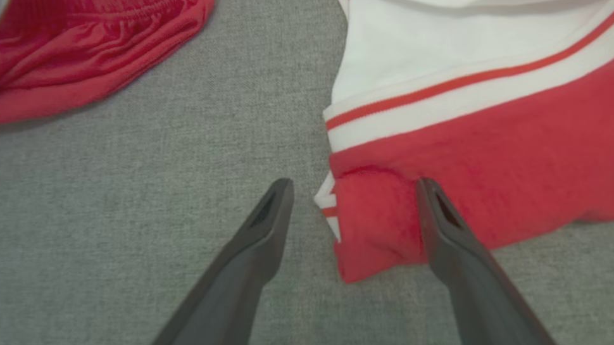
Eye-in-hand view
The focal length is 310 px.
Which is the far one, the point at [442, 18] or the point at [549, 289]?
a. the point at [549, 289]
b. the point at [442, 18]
b
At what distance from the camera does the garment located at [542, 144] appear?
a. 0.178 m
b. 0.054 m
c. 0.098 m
c
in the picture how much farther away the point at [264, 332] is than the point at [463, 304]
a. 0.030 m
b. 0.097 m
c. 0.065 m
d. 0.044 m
d
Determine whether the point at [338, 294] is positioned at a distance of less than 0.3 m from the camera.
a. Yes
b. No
a
